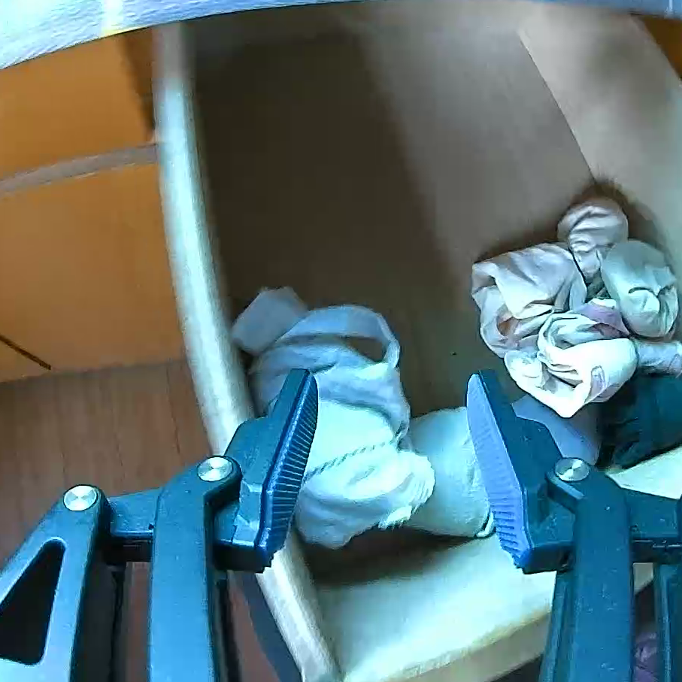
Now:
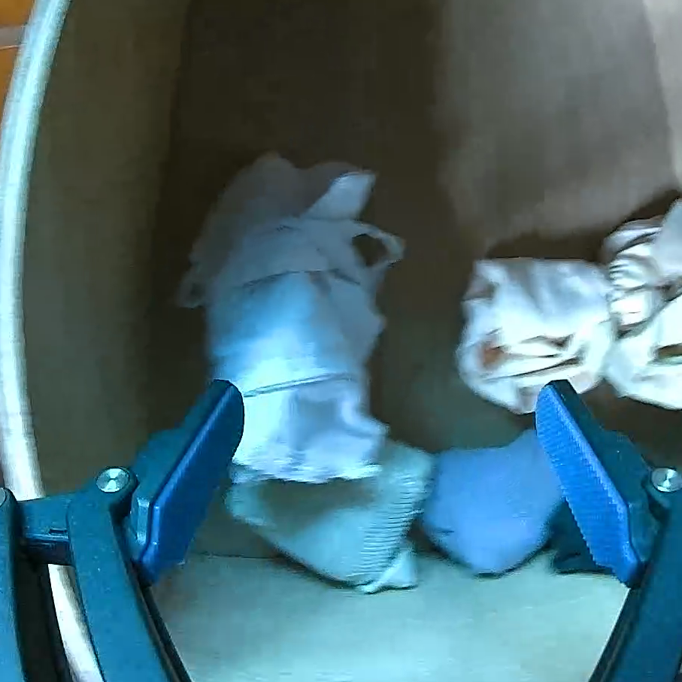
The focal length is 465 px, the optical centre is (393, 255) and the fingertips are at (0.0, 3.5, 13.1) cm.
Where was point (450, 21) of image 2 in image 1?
[391, 100]
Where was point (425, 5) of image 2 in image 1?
[370, 93]
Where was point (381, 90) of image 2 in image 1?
[358, 165]
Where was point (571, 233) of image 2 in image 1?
[531, 229]
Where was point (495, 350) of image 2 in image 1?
[507, 321]
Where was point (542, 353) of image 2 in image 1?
[541, 311]
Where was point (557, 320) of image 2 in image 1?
[544, 285]
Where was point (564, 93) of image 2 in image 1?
[488, 130]
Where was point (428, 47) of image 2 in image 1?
[383, 123]
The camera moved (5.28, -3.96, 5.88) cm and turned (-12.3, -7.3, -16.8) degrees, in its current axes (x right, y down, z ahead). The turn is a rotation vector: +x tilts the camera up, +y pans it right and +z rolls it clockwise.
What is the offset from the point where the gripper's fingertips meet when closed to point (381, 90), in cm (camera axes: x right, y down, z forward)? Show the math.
In image 1: (358, 165)
Lens distortion: small
Corrected for the turn = (358, 165) rotated by (12.3, 7.3, 16.8) degrees = (461, 58)
Disparity in x = 461 − 381 = 80 px
Pixels from centre = 461 − 393 = 68 px
Depth = (focal length × move right − pixels from centre × move ahead) ÷ disparity = (465 × 5.28 − 68 × 5.88) ÷ 80 = (2455.2 − 399.84) ÷ 80 = 2055.36 ÷ 80 = 25.7 cm
Right of the camera ≈ -0.7 cm
Down from the camera ≈ -9.6 cm
Offset = (right, down, depth) − fingertips = (-0.7, -9.6, 25.7) − (0.0, 3.5, 13.1) = (-0.7, -13.1, 12.6) cm
Would closing now pinch that exact spot? no
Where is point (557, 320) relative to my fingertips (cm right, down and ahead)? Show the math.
In image 1: (544, 285)
Lens distortion: small
Corrected for the turn = (544, 285) rotated by (12.3, 7.3, 16.8) degrees = (611, 239)
Disparity in y = 239 − 320 = -81 px
Pixels from centre = 239 − 255 = -16 px
Depth = (focal length × move down − pixels from centre × move ahead) ÷ disparity = (465 × (-3.96) − (-16) × 5.88) ÷ (-81) = (-1841.4 − (-94.08)) ÷ (-81) = -1747.32 ÷ (-81) = 21.6 cm
Right of the camera ≈ 8.0 cm
Down from the camera ≈ 3.2 cm
Offset = (right, down, depth) − fingertips = (8.0, 3.2, 21.6) − (0.0, 3.5, 13.1) = (8.0, -0.3, 8.5) cm
Would closing now pinch that exact spot? no
